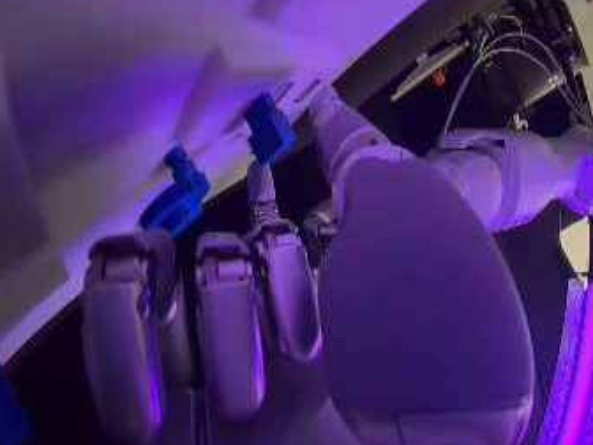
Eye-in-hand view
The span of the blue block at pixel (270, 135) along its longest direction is 3.0 cm.
